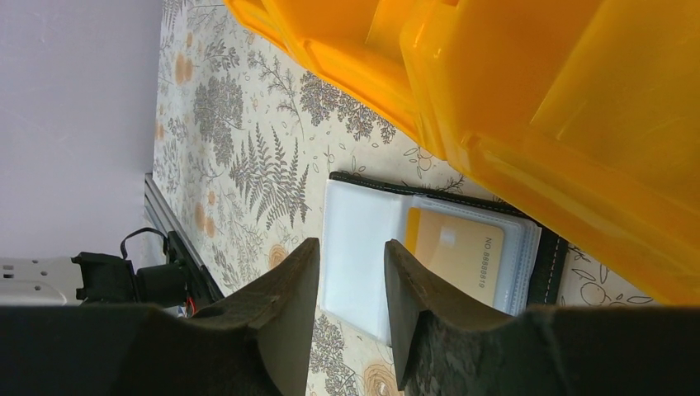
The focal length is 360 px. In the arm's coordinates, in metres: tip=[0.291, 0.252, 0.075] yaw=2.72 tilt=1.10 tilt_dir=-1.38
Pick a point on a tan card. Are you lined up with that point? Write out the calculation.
Tan card: pixel (456, 243)
Spot straight below the gripper: (435, 232)
Error right in the image ≈ 0.012 m
Error up in the image ≈ -0.005 m
Image right, in the arm's axes = (cos(yaw), sin(yaw)) = (cos(2.72), sin(2.72)) = (-0.912, 0.409)
Image up, in the arm's axes = (-sin(yaw), cos(yaw)) = (-0.409, -0.912)
Move = error right · image right + error up · image up = 0.012 · (-0.912, 0.409) + (-0.005) · (-0.409, -0.912) = (-0.009, 0.009) m
New position = tip + move = (0.291, 0.252) + (-0.009, 0.009) = (0.282, 0.261) m
Length of the move = √((-0.009)² + 0.009²) = 0.013 m
Lined up (within 0.02 m)? 0.013 < 0.02, so yes
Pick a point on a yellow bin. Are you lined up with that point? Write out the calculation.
Yellow bin: pixel (541, 90)
Spot straight below the gripper: (435, 232)
Error right in the image ≈ 0.052 m
Error up in the image ≈ 0.064 m
Image right, in the arm's axes = (cos(yaw), sin(yaw)) = (cos(2.72), sin(2.72)) = (-0.912, 0.409)
Image up, in the arm's axes = (-sin(yaw), cos(yaw)) = (-0.409, -0.912)
Move = error right · image right + error up · image up = 0.052 · (-0.912, 0.409) + 0.064 · (-0.409, -0.912) = (-0.074, -0.037) m
New position = tip + move = (0.291, 0.252) + (-0.074, -0.037) = (0.217, 0.215) m
Length of the move = √((-0.074)² + (-0.037)²) = 0.083 m
Lined up (within 0.02 m)? 0.083 ≥ 0.02, so no
